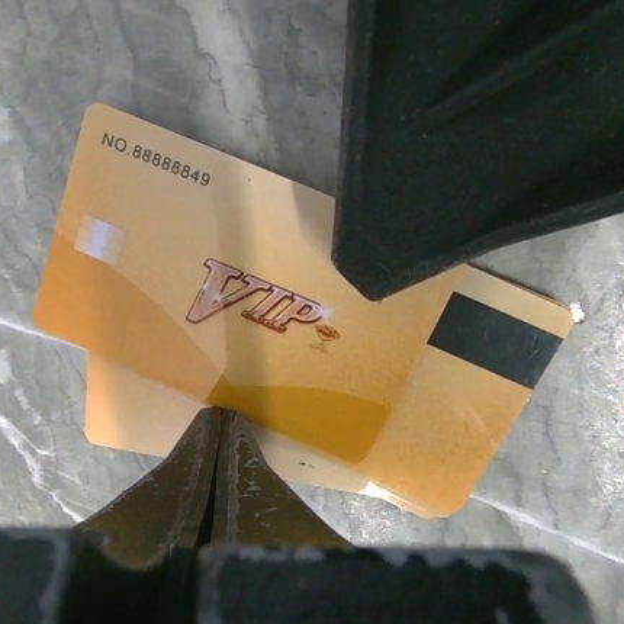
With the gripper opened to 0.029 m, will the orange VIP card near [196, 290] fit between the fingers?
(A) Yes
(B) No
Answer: B
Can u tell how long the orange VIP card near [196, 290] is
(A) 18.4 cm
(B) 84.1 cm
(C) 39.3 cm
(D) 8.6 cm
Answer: D
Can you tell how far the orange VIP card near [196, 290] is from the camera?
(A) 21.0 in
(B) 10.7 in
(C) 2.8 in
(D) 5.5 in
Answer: D
